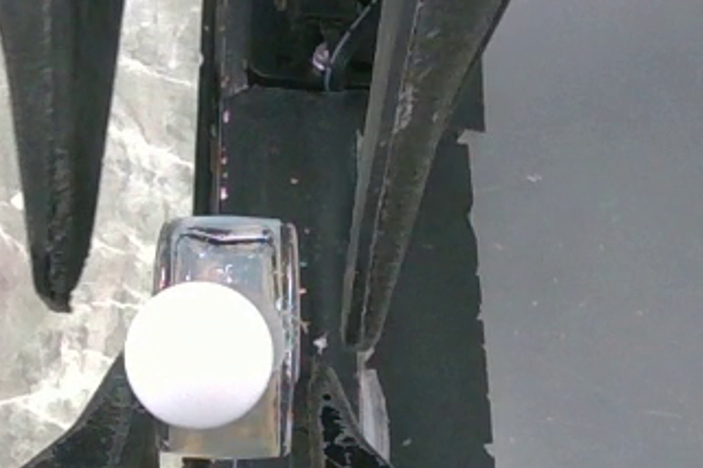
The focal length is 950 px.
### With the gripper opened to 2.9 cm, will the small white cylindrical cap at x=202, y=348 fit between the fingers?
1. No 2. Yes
2.

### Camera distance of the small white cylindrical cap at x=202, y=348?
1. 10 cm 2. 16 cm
1.

